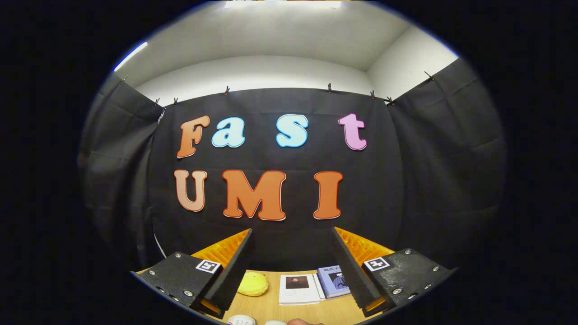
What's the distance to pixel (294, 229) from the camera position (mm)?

777

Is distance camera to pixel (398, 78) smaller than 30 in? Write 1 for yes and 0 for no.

0

